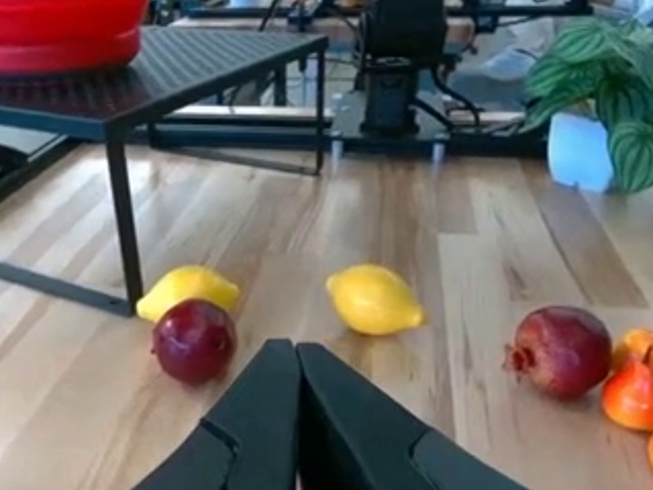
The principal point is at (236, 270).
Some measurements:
With the camera at the origin and axes x right, y down, z forward, what are the coordinates of the yellow lemon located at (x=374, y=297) in centimeters?
(8.6, 1.7, 40.9)

